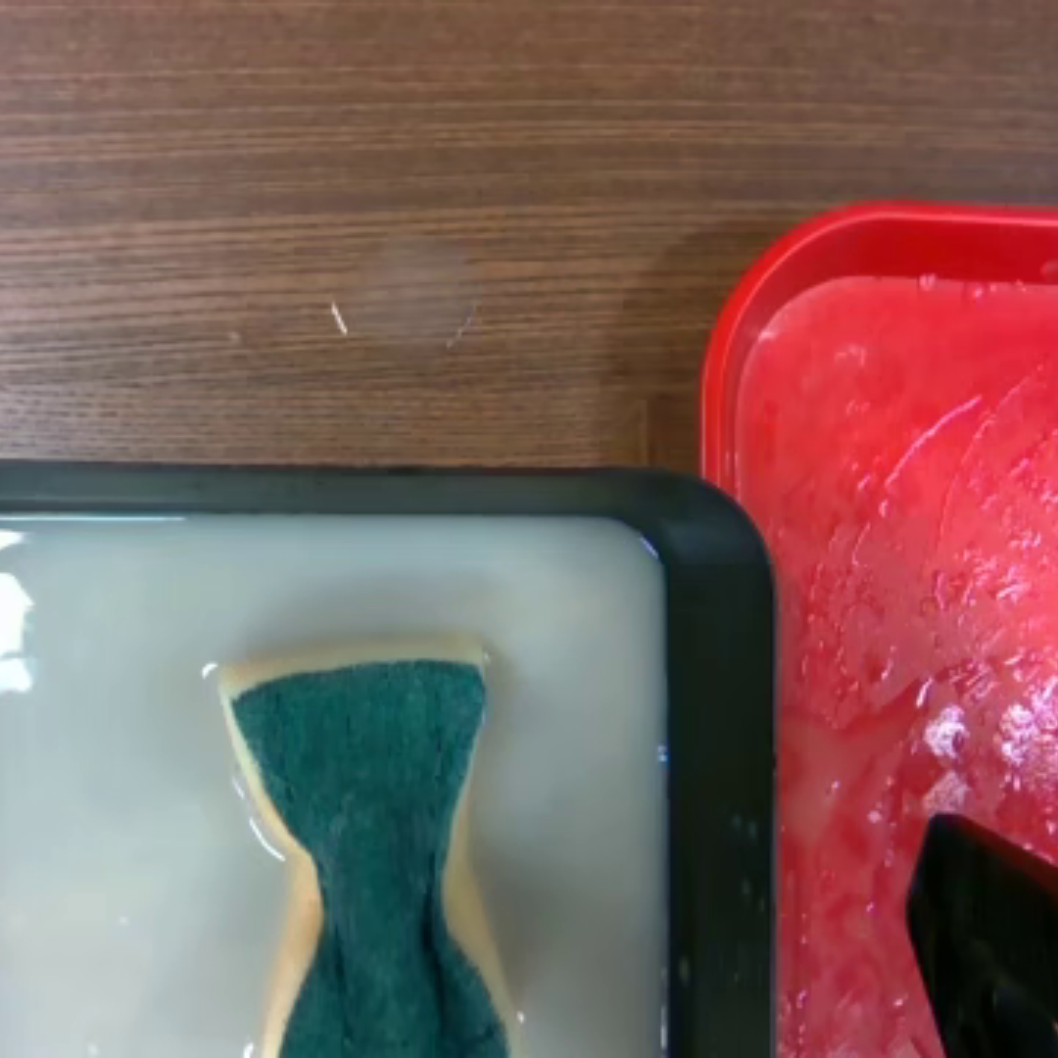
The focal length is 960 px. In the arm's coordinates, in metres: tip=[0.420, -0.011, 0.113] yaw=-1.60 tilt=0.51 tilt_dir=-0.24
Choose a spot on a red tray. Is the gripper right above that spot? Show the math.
Red tray: pixel (1038, 401)
Spot straight below the gripper: (375, 724)
Offset right in the image ~ 0.167 m
Offset up in the image ~ 0.074 m
Image right, in the arm's axes = (cos(yaw), sin(yaw)) = (cos(-1.60), sin(-1.60)) = (-0.029, -1.000)
Image up, in the arm's axes = (-sin(yaw), cos(yaw)) = (1.000, -0.029)
Move = offset right * image right + offset up * image up = 0.167 * (-0.029, -1.000) + 0.074 * (1.000, -0.029) = (0.069, -0.169) m
Goal = tip + move = (0.420, -0.011) + (0.069, -0.169) = (0.489, -0.180) m
Length of the move = sqrt(0.069**2 + (-0.169)**2) = 0.183 m
Lined up (within 0.02 m)? 0.183 >= 0.02, so no
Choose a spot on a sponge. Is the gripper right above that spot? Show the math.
Sponge: pixel (354, 718)
Spot straight below the gripper: (375, 724)
Offset right in the image ~ -0.004 m
Offset up in the image ~ 0.001 m
Image right, in the arm's axes = (cos(yaw), sin(yaw)) = (cos(-1.60), sin(-1.60)) = (-0.029, -1.000)
Image up, in the arm's axes = (-sin(yaw), cos(yaw)) = (1.000, -0.029)
Move = offset right * image right + offset up * image up = -0.004 * (-0.029, -1.000) + 0.001 * (1.000, -0.029) = (0.001, 0.004) m
Goal = tip + move = (0.420, -0.011) + (0.001, 0.004) = (0.421, -0.007) m
Length of the move = sqrt(0.001**2 + 0.004**2) = 0.004 m
Lined up (within 0.02 m)? 0.004 < 0.02, so yes
